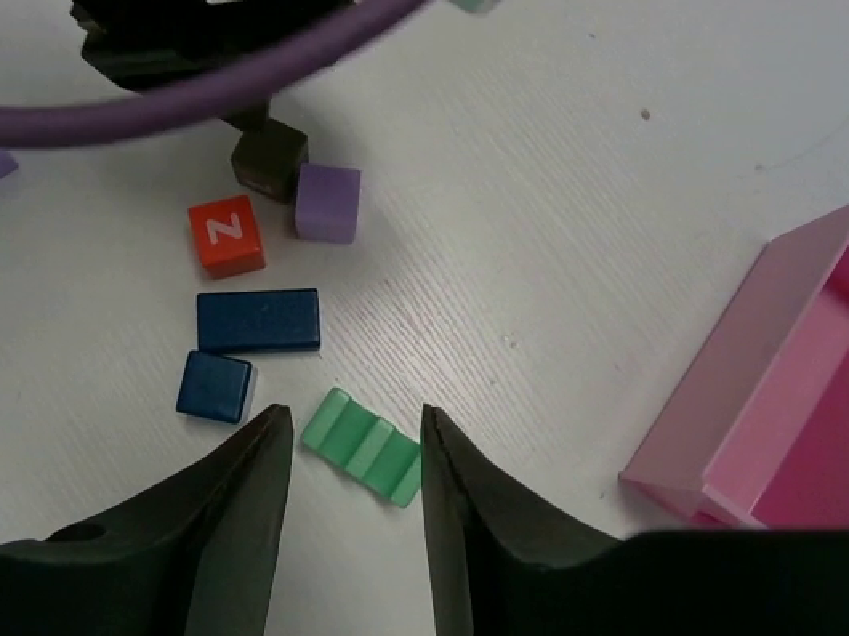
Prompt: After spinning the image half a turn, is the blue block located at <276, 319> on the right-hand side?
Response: yes

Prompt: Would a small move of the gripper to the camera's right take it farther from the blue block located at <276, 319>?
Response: yes

